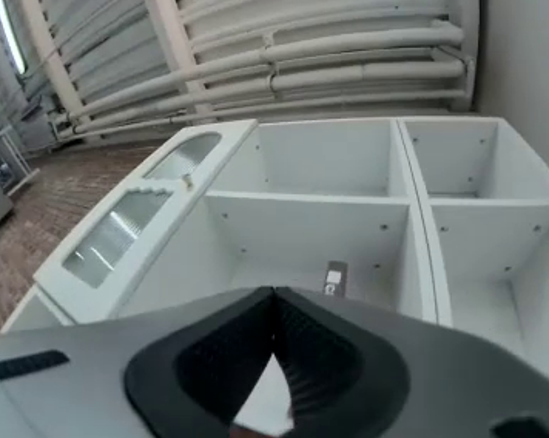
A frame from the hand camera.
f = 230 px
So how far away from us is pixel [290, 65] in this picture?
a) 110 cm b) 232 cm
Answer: a
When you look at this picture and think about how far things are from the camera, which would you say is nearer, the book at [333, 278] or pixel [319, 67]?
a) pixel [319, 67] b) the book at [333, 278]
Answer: b
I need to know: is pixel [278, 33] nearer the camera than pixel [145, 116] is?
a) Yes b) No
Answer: a
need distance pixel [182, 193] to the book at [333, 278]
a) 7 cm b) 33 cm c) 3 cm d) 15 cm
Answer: b
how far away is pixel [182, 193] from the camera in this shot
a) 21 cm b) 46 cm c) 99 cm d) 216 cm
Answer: b
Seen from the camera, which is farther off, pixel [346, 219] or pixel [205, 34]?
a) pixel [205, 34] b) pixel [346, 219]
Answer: a
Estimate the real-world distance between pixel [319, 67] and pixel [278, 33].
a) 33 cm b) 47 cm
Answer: b
